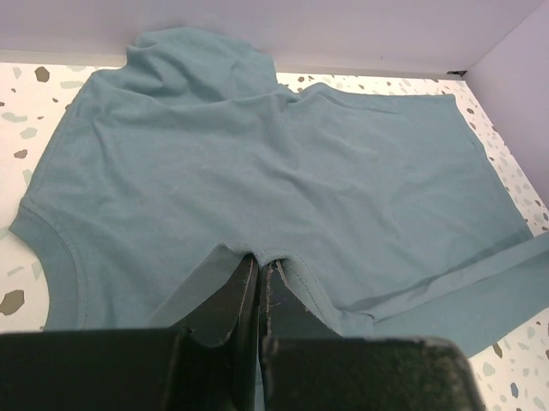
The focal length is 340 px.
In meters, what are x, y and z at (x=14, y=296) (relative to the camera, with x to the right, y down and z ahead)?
(-0.201, 0.067, 0.249)

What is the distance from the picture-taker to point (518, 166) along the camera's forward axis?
61.1 centimetres

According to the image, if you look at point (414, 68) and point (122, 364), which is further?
point (414, 68)

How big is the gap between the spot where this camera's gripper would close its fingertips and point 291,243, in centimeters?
21.3

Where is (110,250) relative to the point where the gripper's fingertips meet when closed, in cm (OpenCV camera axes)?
(-13.9, 1.2, 14.0)

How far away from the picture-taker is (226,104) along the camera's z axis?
1.328 ft

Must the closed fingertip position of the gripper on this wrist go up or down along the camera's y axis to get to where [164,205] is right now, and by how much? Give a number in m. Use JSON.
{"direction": "up", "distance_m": 0.027}

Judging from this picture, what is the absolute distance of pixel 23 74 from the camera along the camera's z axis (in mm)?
329

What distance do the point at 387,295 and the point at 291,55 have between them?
0.366 metres

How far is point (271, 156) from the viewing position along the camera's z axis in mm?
401

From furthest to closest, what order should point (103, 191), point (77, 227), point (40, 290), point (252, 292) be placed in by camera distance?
point (103, 191), point (77, 227), point (40, 290), point (252, 292)

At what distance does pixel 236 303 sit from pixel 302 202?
302 mm

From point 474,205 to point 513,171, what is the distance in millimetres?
161

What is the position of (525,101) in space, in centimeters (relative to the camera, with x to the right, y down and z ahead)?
(47.2, -20.6, 63.5)

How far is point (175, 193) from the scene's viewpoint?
0.335m

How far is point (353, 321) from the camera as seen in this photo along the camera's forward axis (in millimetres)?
345

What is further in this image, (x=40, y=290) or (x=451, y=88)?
(x=451, y=88)

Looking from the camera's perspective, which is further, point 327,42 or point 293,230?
point 327,42

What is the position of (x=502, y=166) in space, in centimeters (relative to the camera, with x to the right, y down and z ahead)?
(39.6, -7.5, 58.9)

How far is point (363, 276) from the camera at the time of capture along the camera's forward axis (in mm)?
376

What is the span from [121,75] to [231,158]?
152 millimetres

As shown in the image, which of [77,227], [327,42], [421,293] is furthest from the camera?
[327,42]

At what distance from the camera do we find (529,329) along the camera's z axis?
1.439 feet

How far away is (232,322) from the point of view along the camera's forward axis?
7.7cm

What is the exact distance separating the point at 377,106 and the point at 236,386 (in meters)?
0.527

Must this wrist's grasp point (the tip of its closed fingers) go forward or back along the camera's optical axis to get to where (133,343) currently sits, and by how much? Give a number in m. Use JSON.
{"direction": "back", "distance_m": 0.115}

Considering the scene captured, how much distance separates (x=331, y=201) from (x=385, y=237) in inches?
3.22
